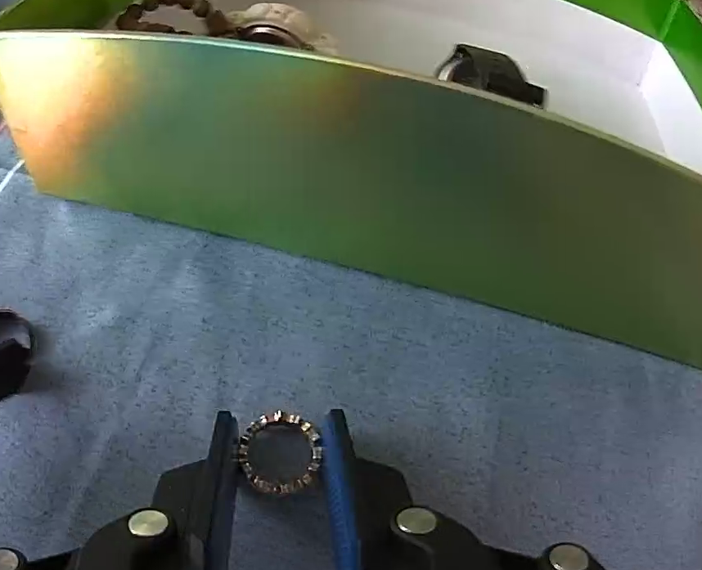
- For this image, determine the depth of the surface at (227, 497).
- ~0.088 meters.
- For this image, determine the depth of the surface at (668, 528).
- ~0.123 meters.
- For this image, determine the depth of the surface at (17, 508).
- ~0.104 meters.
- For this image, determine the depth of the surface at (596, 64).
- ~0.262 meters.
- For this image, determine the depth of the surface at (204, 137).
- ~0.126 meters.
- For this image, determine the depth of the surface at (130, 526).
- ~0.070 meters.
